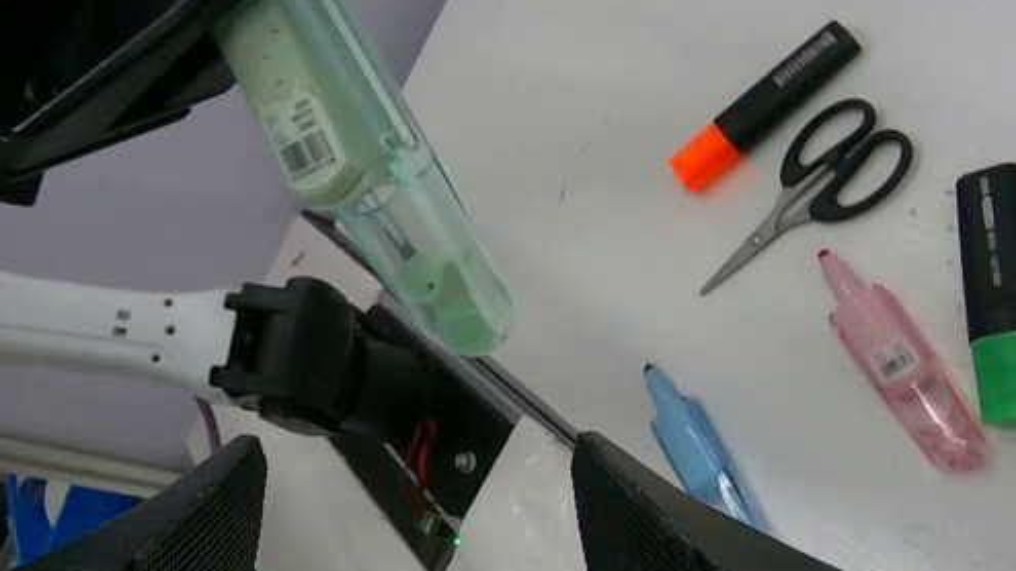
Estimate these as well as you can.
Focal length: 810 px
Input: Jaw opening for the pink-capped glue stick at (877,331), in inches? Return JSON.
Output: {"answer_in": 1.0}
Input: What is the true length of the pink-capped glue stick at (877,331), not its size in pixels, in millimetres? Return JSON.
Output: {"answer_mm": 112}
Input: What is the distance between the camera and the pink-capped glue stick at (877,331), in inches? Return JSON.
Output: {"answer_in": 13.3}
